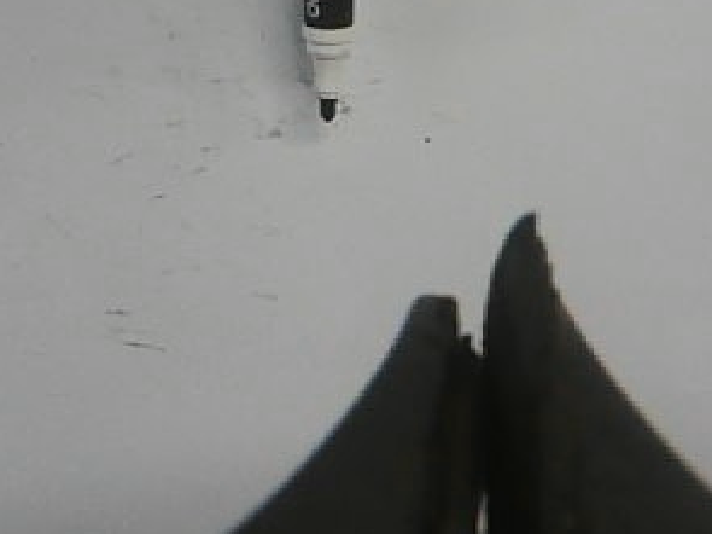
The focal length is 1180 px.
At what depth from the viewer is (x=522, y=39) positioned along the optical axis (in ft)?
1.154

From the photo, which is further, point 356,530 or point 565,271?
point 565,271

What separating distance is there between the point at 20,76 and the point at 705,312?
0.230 meters

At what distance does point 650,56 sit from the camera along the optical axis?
1.157ft

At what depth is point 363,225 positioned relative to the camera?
1.255 ft

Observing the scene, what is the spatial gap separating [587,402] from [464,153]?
0.913 ft

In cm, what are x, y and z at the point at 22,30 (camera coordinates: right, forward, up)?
(-9.7, 35.6, 7.0)

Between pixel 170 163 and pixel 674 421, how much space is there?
0.632 feet

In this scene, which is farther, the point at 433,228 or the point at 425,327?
the point at 433,228

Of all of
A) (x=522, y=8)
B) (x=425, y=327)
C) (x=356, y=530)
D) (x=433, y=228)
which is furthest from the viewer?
(x=433, y=228)

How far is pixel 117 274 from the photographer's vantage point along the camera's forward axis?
0.393 meters

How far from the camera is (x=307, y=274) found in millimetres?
391

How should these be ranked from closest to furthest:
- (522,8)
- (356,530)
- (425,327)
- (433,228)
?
(356,530), (425,327), (522,8), (433,228)

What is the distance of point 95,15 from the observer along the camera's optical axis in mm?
353

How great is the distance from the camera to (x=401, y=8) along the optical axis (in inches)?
13.73

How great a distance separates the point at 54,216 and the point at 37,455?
0.294 ft

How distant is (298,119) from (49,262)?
0.092 m

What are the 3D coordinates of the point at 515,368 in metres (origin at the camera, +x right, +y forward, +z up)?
(0.014, 0.104, -0.009)

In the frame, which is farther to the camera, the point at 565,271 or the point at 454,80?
the point at 565,271

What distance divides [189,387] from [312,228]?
72mm

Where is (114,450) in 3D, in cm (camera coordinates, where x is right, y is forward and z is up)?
(-8.0, 42.5, -6.0)

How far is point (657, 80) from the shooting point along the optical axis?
35.6 centimetres

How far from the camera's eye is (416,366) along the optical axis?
0.108 meters
